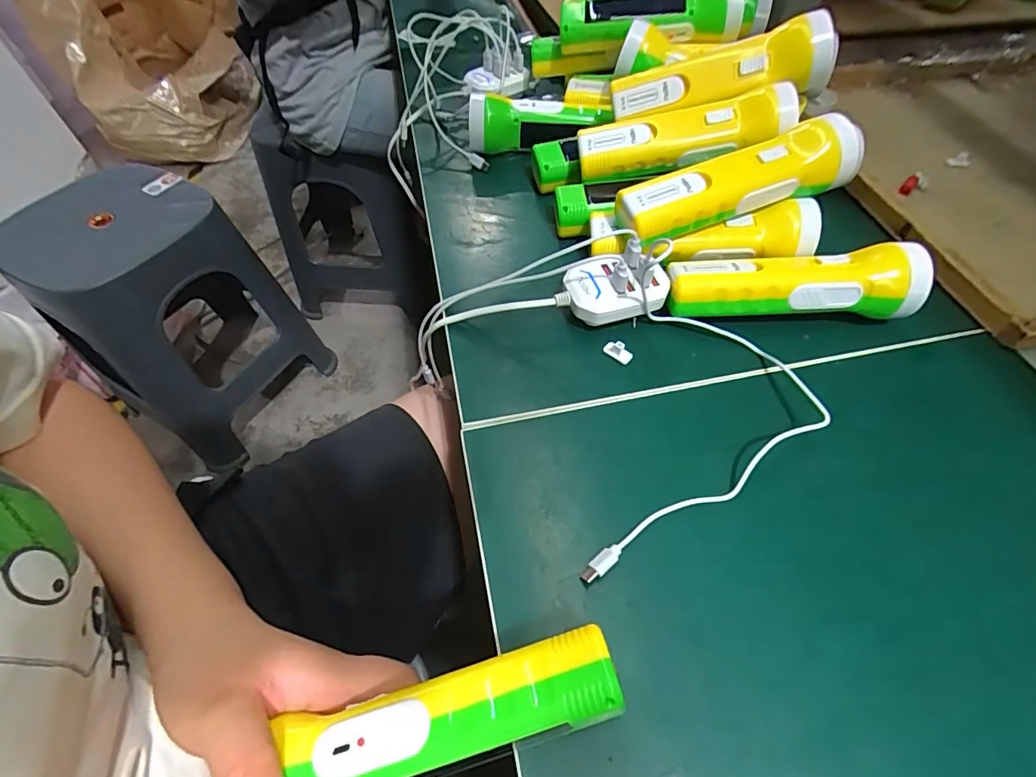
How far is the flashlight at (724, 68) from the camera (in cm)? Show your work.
Edges: (614, 118), (839, 40)
Physical size ≈ 19.8 cm
Size in the image = √((839 - 614)² + (118 - 40)²) = 238 px
Focal length ≈ 480 px
Depth = focal length · physical size / size in the image = 480 · 19.8 / 238 = 39.9 cm
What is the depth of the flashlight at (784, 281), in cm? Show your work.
Edges: (670, 280), (933, 280)
Physical size ≈ 19.2 cm
Size in the image = 933 - 670 = 263 px
Depth = focal length · physical size / size in the image = 480 · 19.2 / 263 = 35.0 cm
